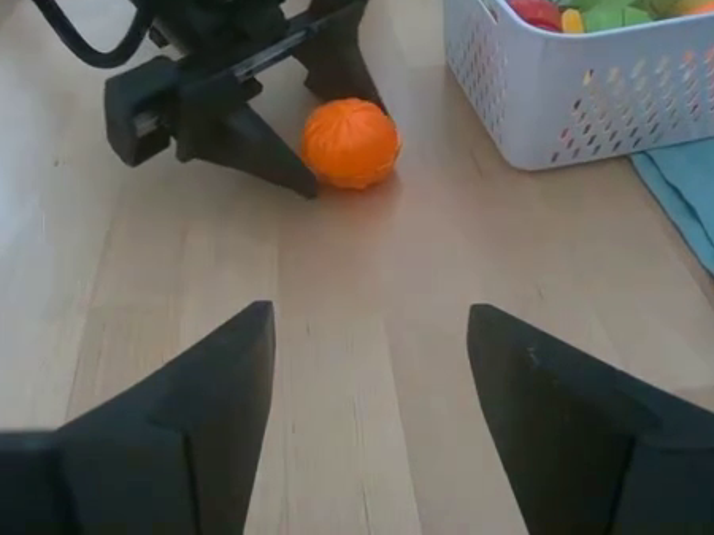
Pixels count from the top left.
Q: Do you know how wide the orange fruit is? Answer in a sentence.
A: The width across the orange fruit works out to 5.1 cm.
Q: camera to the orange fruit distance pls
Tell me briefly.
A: The orange fruit is at a depth of 26.3 cm.
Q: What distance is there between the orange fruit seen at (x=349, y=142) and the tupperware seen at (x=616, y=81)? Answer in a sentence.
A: The distance of the orange fruit from the tupperware is about 12.4 cm.
